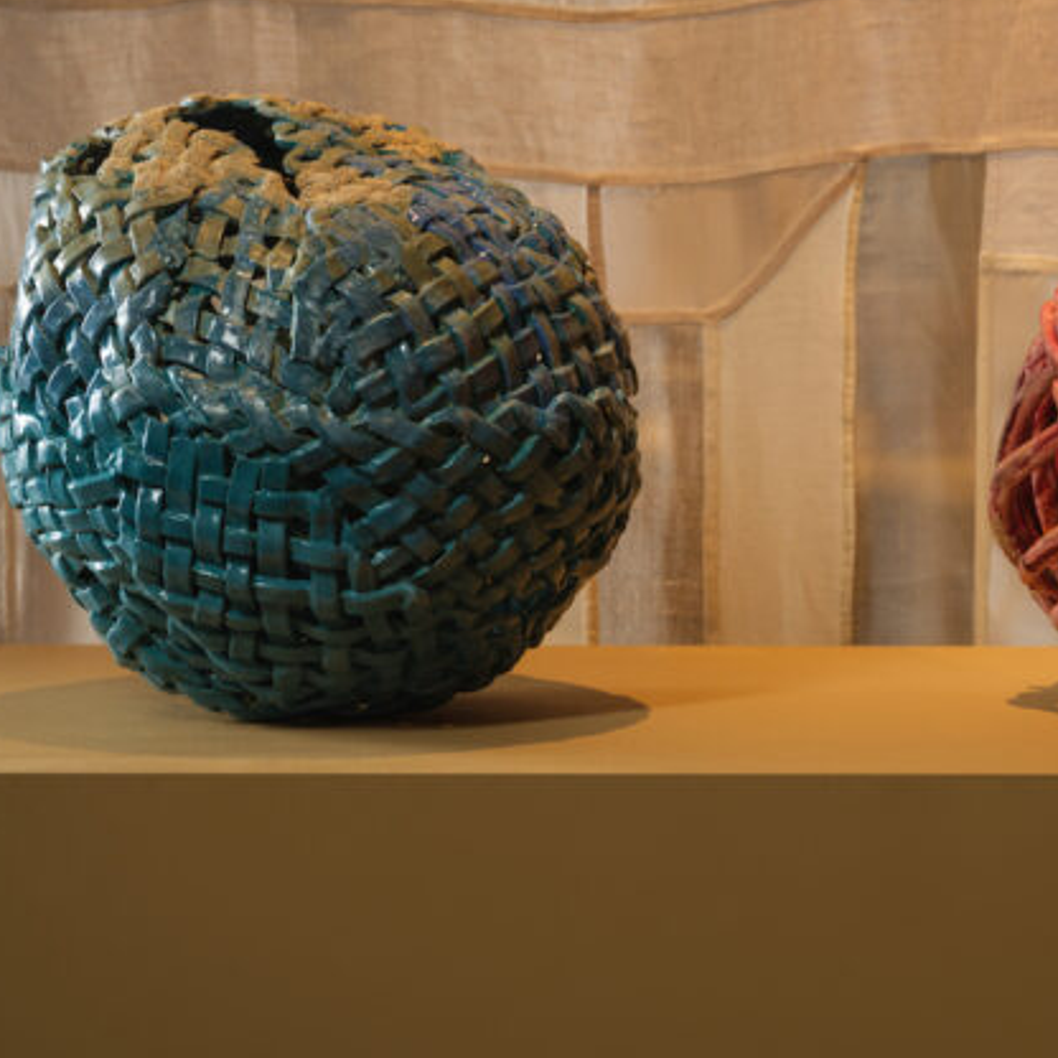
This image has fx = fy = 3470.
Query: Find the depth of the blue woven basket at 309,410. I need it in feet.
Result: 7 ft
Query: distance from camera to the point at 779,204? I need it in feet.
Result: 9 ft
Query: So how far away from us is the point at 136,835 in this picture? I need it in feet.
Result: 6 ft
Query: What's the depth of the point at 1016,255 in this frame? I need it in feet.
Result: 9 ft
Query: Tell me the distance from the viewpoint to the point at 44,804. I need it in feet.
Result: 6 ft
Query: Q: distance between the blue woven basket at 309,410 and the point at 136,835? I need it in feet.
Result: 1 ft
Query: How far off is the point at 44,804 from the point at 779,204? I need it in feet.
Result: 3 ft
